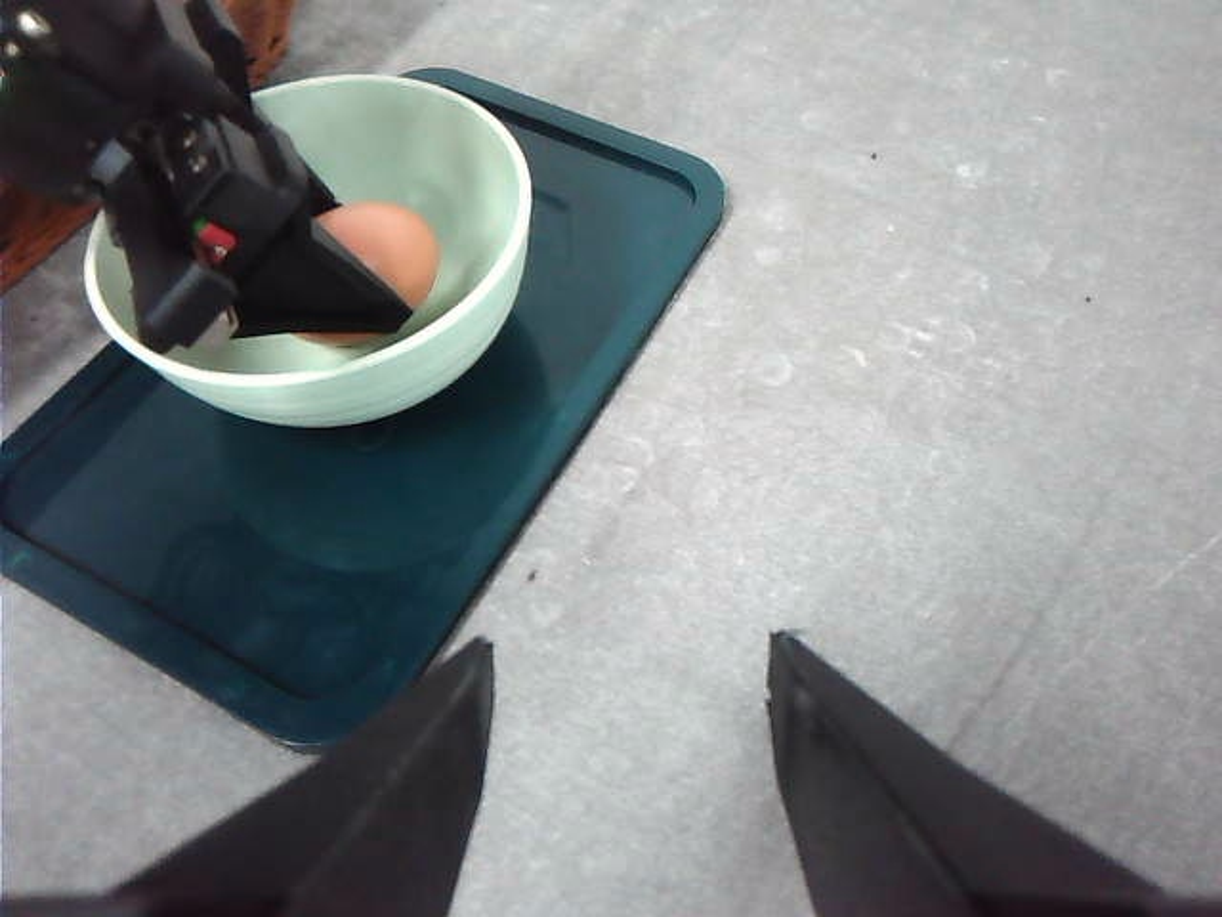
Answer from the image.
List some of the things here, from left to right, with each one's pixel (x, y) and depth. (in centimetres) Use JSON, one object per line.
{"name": "brown wicker basket", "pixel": [31, 226], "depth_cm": 31.4}
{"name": "dark green tray", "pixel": [294, 579], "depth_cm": 26.5}
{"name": "light green bowl", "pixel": [424, 148], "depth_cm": 29.4}

